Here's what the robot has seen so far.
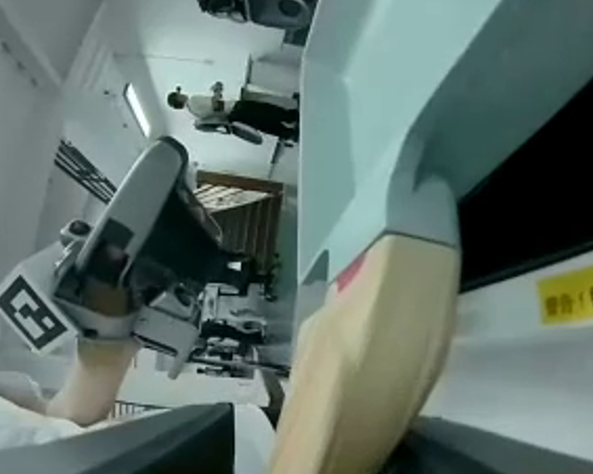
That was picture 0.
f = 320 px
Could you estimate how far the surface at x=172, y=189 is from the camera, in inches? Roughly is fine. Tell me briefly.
7in.

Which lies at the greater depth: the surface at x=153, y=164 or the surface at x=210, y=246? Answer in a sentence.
The surface at x=210, y=246 is the more distant one.

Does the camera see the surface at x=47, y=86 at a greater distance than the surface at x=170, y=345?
yes

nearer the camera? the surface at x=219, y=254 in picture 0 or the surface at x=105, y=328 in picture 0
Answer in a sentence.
The nearer one is the surface at x=105, y=328 in picture 0.

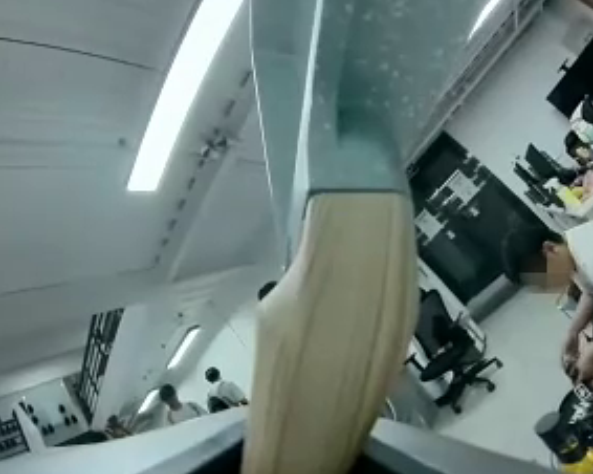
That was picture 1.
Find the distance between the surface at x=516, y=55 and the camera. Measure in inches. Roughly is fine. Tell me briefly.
Around 149in.

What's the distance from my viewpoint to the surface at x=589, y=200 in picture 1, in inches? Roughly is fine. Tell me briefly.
Close to 54in.

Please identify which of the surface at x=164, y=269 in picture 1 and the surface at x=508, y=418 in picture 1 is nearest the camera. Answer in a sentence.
The surface at x=508, y=418 in picture 1 is the nearer one.

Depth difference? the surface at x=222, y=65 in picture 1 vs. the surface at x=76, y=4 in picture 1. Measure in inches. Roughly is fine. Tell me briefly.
32in, approximately.

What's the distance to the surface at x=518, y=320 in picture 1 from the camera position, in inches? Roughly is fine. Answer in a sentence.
That's 119in.

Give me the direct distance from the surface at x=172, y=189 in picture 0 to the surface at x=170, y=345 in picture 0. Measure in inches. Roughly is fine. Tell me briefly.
Roughly 5in.

